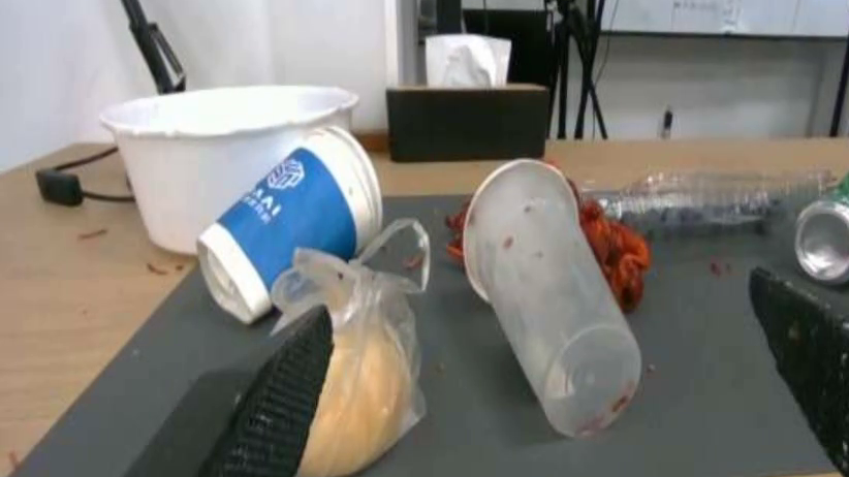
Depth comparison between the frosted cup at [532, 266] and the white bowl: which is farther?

The white bowl is deeper.

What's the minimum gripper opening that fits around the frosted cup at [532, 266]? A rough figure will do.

64 mm wide.

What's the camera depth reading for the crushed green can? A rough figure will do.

It's roughly 407 mm from the lens.

